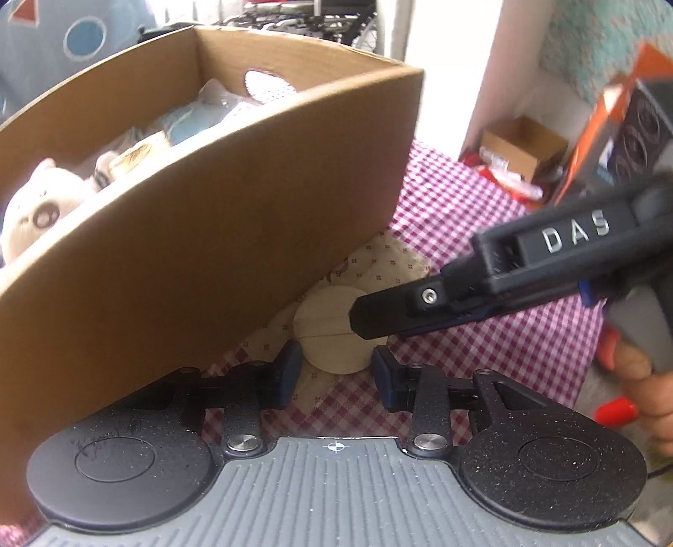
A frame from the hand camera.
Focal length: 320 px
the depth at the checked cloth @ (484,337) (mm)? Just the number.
172

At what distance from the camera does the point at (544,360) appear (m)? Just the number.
0.162

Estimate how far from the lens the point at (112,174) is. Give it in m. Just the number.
0.171

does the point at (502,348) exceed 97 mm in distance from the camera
Yes.

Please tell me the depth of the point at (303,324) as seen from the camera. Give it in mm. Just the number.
165

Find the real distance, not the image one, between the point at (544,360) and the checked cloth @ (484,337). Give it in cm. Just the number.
4.7

